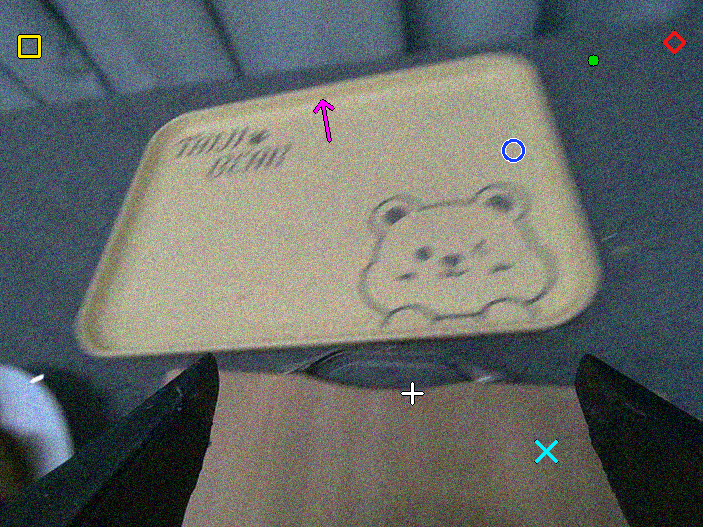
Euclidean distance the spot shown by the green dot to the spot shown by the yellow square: 0.501 meters.
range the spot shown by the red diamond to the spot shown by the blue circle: 0.153 meters.
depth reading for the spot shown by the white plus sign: 0.197 meters.
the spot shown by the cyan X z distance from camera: 0.171 meters.
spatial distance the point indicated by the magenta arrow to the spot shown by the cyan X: 0.304 meters.
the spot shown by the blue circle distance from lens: 0.282 meters.
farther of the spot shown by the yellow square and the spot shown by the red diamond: The spot shown by the yellow square.
